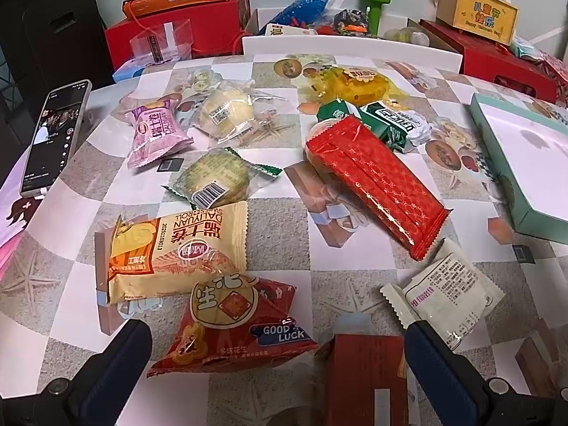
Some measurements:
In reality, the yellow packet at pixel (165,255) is 2 in wide.
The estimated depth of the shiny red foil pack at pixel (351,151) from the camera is 9 in.
